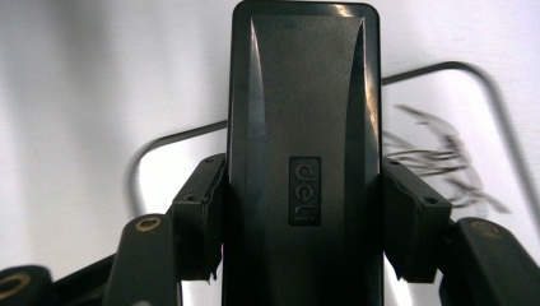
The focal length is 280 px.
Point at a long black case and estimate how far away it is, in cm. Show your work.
Pixel: (302, 253)
Opposite edges: (228, 153), (380, 153)
Size in the image = 380 − 228 = 152 px
Real size ≈ 4.3 cm
Distance = focal length × real size / size in the image = 280 × 4.3 / 152 = 7.9 cm
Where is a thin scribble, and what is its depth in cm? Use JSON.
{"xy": [445, 162], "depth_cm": 11.6}
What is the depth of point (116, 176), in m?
0.111
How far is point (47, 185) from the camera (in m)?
0.110
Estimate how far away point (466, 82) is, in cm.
12.1
